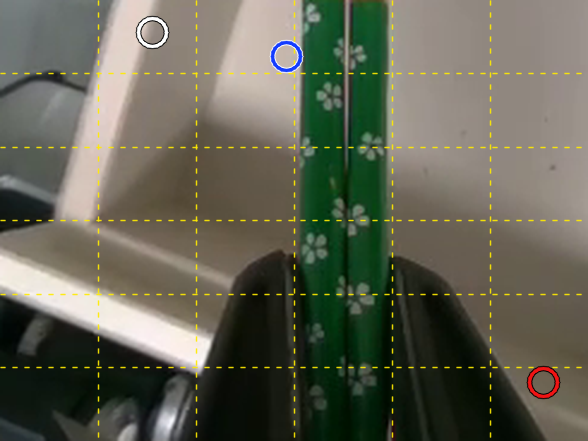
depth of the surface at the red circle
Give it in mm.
401
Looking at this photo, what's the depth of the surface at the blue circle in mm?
493
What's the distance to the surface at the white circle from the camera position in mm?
363
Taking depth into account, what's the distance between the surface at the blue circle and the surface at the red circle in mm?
244
